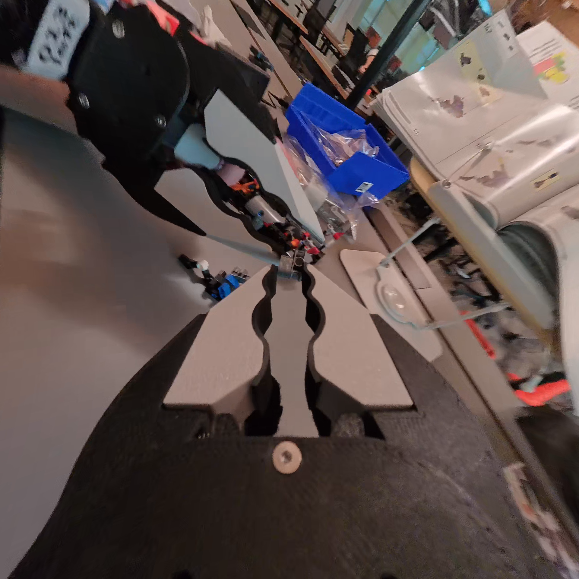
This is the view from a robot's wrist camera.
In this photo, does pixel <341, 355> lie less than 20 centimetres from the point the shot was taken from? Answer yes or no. Yes
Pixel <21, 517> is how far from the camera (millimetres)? 121 millimetres
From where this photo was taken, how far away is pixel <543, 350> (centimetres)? 380.1 centimetres
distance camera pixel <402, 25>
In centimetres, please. 77.6 centimetres
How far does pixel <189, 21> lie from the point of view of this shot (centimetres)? 59.0 centimetres
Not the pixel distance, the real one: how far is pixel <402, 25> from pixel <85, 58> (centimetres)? 107.9 centimetres
